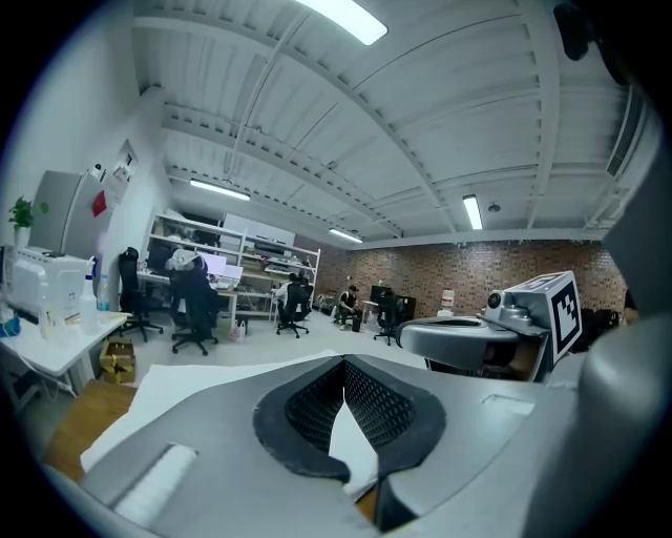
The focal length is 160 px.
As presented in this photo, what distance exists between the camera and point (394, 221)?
380.3 cm

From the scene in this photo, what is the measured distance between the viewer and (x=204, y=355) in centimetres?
143.2

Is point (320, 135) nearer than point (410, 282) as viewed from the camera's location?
Yes

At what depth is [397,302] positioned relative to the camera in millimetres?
3509

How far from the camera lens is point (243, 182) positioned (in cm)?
277.8

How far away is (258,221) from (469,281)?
17.483 ft

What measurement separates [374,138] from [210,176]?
3.286m

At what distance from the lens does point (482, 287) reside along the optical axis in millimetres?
2674

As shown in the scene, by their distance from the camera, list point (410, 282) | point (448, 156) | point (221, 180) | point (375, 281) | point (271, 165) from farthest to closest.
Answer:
point (375, 281)
point (410, 282)
point (221, 180)
point (271, 165)
point (448, 156)

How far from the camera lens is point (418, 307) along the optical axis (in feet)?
12.069

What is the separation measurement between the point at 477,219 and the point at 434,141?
150.2 cm

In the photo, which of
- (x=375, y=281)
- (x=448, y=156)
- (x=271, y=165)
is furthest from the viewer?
(x=375, y=281)

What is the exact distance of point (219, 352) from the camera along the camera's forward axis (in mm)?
1627

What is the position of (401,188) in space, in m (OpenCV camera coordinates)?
(1.073, -1.463, 2.467)

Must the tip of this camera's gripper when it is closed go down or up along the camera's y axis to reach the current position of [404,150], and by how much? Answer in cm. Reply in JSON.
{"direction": "up", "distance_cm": 152.0}

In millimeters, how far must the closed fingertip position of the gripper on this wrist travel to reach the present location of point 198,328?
2185

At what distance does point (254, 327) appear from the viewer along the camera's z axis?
9.213 ft

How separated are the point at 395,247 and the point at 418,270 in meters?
1.014

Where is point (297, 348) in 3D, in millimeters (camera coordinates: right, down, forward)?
(-674, 1213, 2354)

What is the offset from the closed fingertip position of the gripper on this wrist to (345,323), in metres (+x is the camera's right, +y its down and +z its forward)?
(0.157, 1.297, 4.015)

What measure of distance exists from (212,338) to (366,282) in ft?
13.911

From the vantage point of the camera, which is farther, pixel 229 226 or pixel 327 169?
pixel 229 226

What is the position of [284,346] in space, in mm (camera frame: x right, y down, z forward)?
(-896, 1183, 2339)

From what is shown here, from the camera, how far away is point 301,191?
3055 millimetres

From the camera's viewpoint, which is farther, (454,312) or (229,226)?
(229,226)

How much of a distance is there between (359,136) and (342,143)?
255 mm

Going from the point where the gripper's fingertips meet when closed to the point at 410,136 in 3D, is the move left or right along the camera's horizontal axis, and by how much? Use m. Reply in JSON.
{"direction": "right", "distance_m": 0.810}
